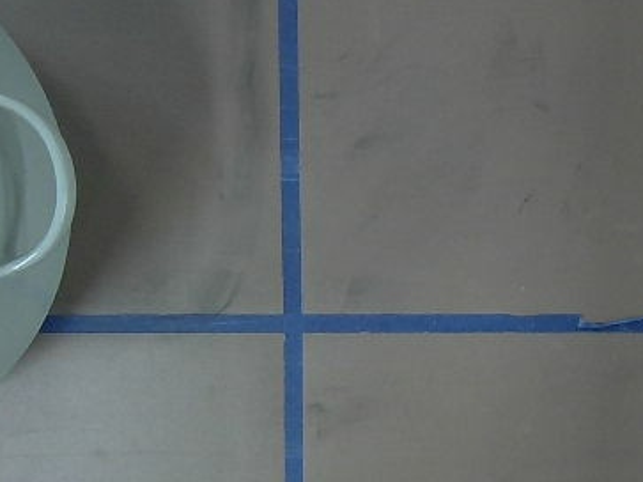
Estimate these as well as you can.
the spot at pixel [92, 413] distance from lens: 17.6 inches
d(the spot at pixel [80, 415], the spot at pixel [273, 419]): 4.1 inches
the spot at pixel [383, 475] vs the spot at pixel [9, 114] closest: The spot at pixel [9, 114]
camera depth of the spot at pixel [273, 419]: 17.4 inches
